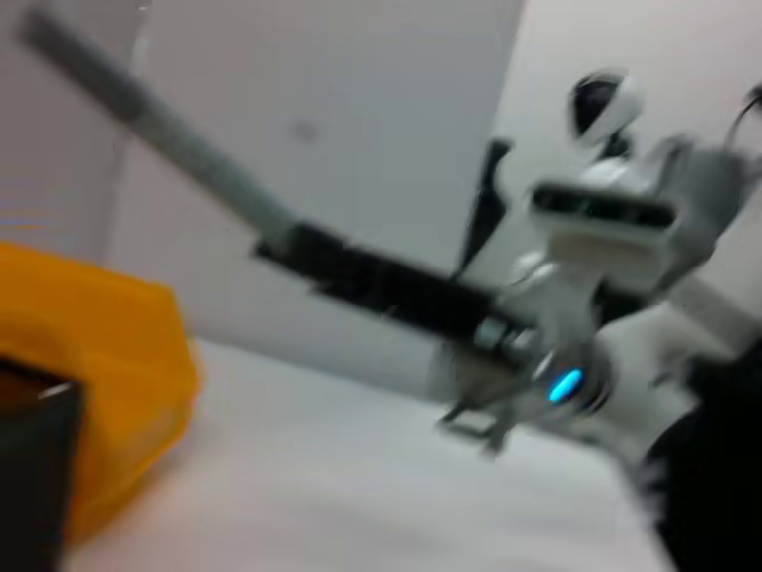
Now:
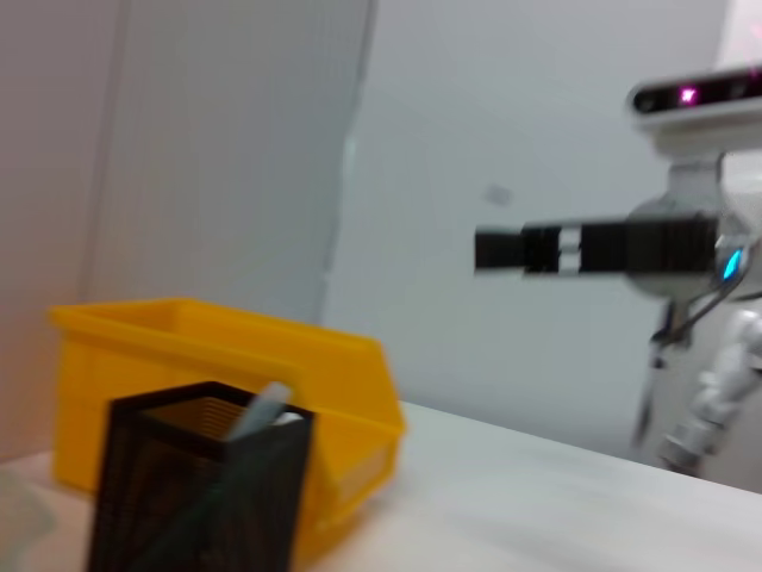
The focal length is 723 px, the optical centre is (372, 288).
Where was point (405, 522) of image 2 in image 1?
[199, 479]
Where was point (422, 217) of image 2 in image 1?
[227, 146]
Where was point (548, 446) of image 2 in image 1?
[350, 386]
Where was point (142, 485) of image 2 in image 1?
out of view
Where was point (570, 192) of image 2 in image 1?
[381, 131]
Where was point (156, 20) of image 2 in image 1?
out of view
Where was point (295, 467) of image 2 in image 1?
[64, 444]
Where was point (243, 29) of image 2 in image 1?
out of view
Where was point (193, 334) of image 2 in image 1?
out of view
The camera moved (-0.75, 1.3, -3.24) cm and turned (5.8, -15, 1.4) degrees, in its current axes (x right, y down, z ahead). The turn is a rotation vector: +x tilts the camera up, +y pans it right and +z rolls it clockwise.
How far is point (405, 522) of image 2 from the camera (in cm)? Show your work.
Match in image 1: (199, 479)
Lens distortion: small
Without the rotation = (199, 479) rotated by (-5.8, 15, -1.4) degrees = (395, 556)
Disparity in y = 556 - 522 = 34 px
Pixels from centre = 556 - 288 = 268 px
Depth = (focal length · move down - pixels from centre · move ahead) / disparity = (723 · 1.3 - 268 · (-3.24)) / 34 = (939.9 - (-868.32)) / 34 = 1808.22 / 34 = 53.2 cm
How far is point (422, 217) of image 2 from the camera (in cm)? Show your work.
Match in image 1: (227, 146)
Lens distortion: small
Without the rotation = (227, 146) rotated by (-5.8, 15, -1.4) degrees = (417, 224)
Disparity in y = 224 - 217 = 7 px, too small to triangulate
Estimated depth ≈ 89.2 cm
